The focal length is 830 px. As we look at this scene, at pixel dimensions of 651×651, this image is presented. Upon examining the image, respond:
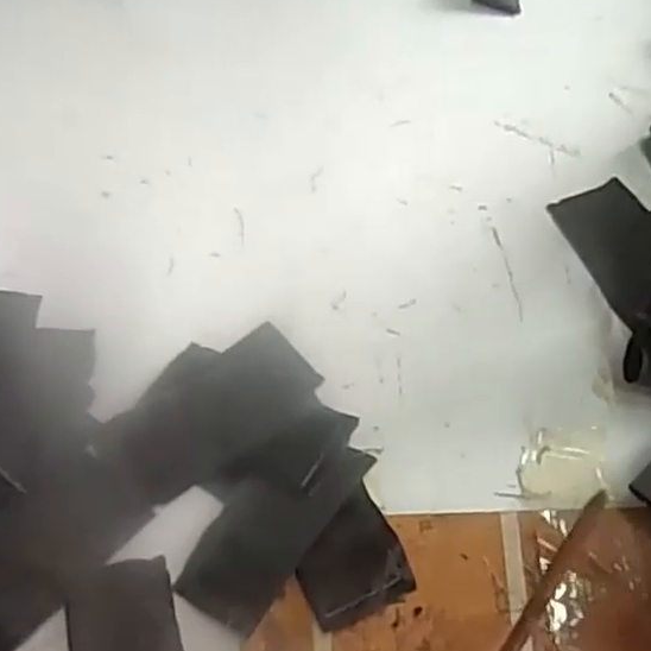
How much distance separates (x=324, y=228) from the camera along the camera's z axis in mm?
552

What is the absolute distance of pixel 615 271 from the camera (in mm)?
519

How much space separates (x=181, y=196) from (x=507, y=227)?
215 millimetres

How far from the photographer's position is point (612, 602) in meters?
0.396

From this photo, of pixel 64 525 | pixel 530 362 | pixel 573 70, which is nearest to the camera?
pixel 64 525

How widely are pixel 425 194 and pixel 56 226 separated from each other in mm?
239

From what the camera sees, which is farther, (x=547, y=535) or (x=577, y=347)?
(x=577, y=347)

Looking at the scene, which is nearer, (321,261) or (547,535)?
(547,535)

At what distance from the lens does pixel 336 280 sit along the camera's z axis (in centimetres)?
52.9

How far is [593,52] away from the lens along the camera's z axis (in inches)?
25.06

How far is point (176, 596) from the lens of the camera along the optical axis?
0.418 metres

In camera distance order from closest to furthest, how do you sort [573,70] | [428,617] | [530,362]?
1. [428,617]
2. [530,362]
3. [573,70]

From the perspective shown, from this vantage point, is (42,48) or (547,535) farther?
(42,48)

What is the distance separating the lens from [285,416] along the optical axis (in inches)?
18.25

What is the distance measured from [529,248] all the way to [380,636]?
26.7cm

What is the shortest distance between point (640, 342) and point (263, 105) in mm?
313

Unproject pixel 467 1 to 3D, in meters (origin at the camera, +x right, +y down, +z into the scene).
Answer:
(0.111, -0.247, 0.666)

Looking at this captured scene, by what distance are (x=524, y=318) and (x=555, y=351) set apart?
1.13 inches

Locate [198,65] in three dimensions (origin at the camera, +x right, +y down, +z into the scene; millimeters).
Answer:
(-89, -184, 633)

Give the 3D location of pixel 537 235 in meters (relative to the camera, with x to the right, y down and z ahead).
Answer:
(0.138, -0.058, 0.540)

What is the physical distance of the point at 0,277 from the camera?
536 mm

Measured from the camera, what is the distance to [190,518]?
1.450 ft
